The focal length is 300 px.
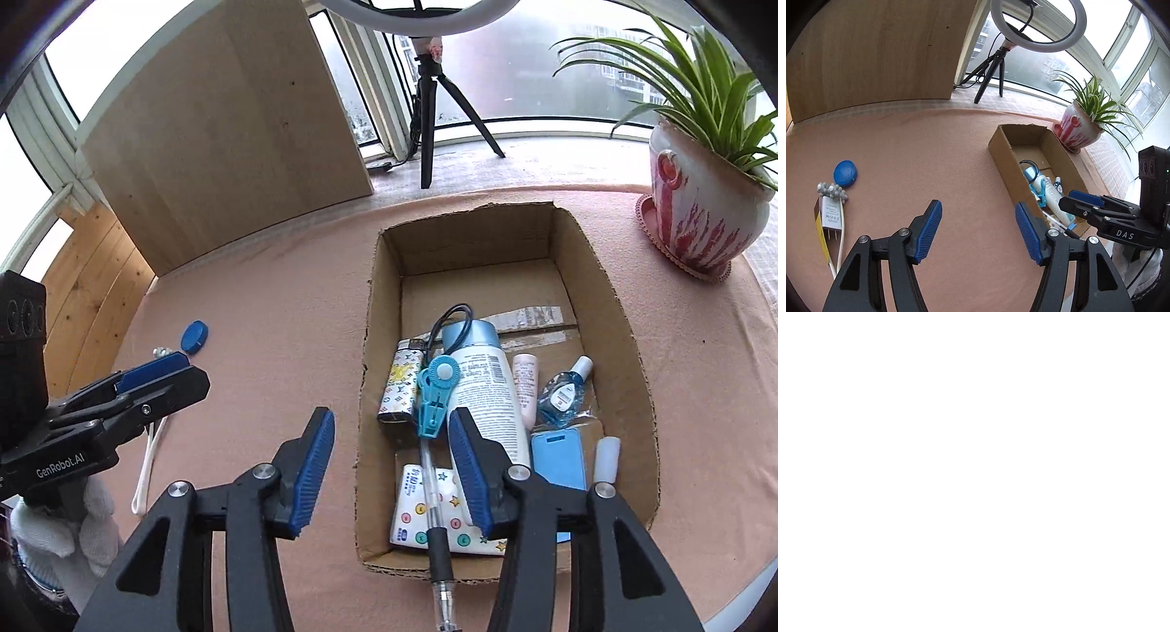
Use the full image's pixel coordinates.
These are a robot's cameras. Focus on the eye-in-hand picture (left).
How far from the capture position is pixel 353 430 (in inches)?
9.29

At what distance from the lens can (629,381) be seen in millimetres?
142

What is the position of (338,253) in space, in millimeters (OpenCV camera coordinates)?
(-64, -104, 357)

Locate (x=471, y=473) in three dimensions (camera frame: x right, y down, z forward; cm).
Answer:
(2.4, 4.1, 8.2)

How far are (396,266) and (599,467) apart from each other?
0.787 ft

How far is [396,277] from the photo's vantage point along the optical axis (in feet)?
0.917

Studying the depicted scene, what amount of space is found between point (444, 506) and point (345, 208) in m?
0.402

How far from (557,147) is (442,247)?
34.6 centimetres

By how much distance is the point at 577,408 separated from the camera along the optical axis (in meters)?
0.175

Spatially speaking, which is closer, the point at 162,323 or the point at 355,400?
the point at 355,400

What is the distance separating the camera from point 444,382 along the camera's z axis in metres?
0.182

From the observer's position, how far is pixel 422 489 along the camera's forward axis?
0.164m

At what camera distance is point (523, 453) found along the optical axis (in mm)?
146

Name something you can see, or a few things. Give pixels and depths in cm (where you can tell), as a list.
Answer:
- cardboard box [627,341]: 14.4 cm
- blue clip [434,394]: 18.1 cm
- potted plant [701,214]

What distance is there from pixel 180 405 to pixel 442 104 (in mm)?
561

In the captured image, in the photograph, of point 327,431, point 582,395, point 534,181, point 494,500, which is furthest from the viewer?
point 534,181

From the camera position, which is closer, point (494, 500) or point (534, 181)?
point (494, 500)

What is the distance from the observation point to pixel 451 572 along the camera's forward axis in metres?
0.108
